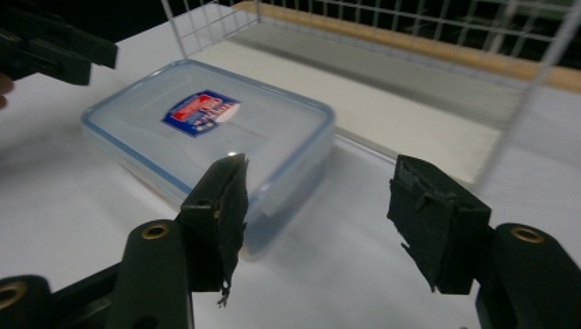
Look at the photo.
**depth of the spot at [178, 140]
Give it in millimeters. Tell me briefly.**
Its depth is about 215 mm.

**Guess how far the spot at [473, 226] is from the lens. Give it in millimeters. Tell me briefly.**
Close to 69 mm.

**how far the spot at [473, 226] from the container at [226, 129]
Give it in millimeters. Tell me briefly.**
That's roughly 179 mm.

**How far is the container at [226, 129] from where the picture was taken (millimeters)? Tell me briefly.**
Roughly 219 mm from the viewpoint.

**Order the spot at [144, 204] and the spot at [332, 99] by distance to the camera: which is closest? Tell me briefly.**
The spot at [144, 204] is closer to the camera.

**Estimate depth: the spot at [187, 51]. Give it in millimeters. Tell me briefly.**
About 477 mm from the camera.

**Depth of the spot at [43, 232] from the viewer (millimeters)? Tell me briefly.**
Its depth is about 256 mm.

